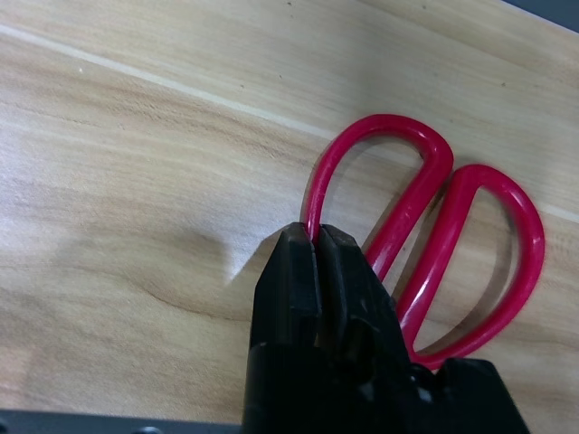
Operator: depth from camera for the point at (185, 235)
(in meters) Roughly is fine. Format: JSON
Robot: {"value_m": 0.13}
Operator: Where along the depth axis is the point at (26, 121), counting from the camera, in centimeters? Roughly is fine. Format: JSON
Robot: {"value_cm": 12}
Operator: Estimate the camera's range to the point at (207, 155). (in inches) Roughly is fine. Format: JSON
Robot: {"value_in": 5}
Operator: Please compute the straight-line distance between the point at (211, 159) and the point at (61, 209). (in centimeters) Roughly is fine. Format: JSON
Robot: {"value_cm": 5}
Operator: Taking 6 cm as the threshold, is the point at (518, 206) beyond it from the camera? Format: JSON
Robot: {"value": true}
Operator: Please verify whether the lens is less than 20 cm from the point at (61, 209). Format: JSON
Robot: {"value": true}
